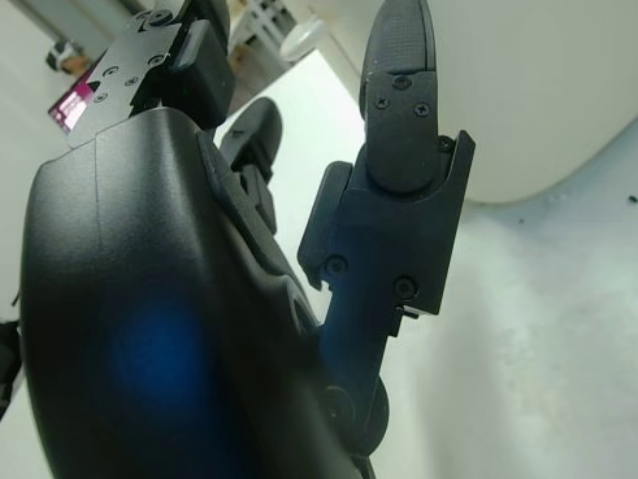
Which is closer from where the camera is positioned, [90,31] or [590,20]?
[590,20]

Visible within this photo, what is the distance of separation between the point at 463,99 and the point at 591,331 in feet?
0.335

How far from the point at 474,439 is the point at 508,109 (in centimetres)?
13.4

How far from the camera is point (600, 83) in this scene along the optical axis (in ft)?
0.533

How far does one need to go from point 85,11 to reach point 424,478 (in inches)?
164.45

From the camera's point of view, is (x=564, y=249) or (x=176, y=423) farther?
(x=564, y=249)

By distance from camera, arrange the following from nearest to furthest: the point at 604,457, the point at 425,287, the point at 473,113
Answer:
the point at 425,287 < the point at 604,457 < the point at 473,113

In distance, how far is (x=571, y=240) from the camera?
6.65 inches

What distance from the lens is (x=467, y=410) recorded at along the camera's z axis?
0.159 meters

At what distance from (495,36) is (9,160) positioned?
2752 millimetres

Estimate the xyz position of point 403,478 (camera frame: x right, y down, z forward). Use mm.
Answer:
(34, 96, 162)

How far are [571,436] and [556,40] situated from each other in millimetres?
148

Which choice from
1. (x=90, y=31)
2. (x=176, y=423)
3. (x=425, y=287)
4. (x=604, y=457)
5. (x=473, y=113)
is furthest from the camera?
(x=90, y=31)

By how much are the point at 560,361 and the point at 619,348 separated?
0.063ft

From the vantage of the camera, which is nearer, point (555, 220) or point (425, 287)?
point (425, 287)

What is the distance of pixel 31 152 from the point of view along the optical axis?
2287 mm

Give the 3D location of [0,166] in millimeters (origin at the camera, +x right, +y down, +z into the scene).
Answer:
(-1775, -406, 2112)

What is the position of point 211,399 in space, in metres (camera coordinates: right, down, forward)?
(-0.014, 0.021, 0.052)

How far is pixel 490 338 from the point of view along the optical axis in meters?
0.169

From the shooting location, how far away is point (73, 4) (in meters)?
3.082

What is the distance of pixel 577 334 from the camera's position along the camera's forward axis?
0.484 feet

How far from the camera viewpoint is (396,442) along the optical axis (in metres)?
0.172

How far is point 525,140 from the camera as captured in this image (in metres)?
0.170
